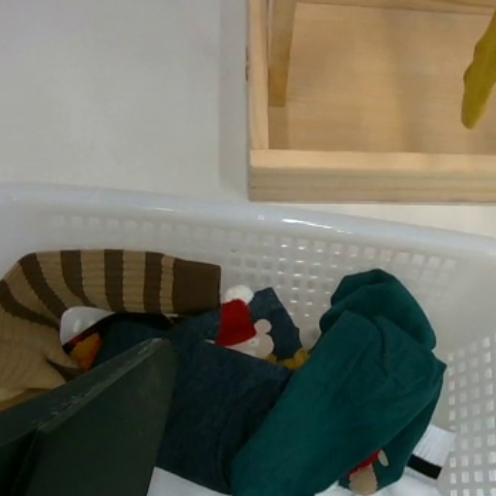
1. Compute the distance between the fingertips and the white basket at (478, 287). In centimeters, please. A rough figure will do. Digits only.
23
